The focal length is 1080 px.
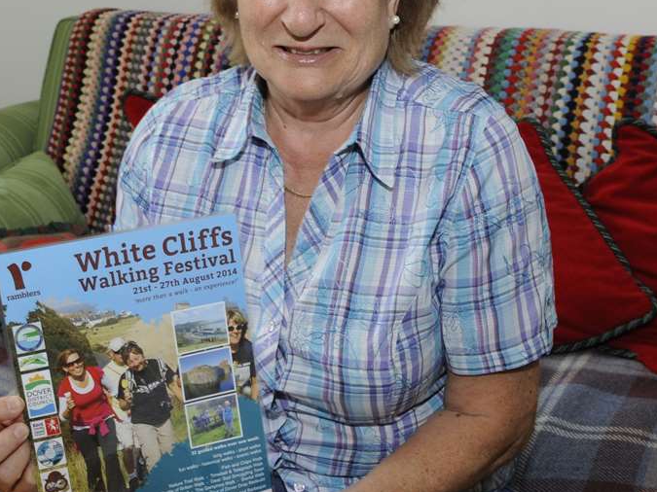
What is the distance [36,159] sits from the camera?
7.46 ft

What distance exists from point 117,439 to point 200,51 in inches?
53.9

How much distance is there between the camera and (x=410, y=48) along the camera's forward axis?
1320mm

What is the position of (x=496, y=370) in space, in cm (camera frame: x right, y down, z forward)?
(19, 14, 122)

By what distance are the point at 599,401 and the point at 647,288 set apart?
0.81ft

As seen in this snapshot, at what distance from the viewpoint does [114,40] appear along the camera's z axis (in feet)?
7.78

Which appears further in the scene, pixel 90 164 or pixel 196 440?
pixel 90 164

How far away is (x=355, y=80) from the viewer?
1.24 metres

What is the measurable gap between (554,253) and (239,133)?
0.77 metres

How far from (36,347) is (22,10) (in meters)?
2.15

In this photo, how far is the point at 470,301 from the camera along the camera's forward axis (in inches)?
47.5

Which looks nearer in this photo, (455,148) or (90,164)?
(455,148)

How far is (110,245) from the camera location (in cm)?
101

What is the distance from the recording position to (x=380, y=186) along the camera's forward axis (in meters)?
1.23

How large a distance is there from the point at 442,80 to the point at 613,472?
0.62 meters

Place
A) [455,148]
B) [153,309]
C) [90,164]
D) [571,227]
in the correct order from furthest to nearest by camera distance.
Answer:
[90,164] > [571,227] > [455,148] > [153,309]

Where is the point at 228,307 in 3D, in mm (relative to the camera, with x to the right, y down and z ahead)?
(-101, 62, 1073)

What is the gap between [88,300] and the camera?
1010 millimetres

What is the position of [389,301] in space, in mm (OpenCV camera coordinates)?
(67, 62, 1200)

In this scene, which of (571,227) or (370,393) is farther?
(571,227)

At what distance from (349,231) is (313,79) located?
0.58 ft

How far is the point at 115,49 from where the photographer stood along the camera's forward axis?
7.75ft

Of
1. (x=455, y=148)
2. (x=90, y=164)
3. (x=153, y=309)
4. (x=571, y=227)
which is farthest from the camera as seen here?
(x=90, y=164)
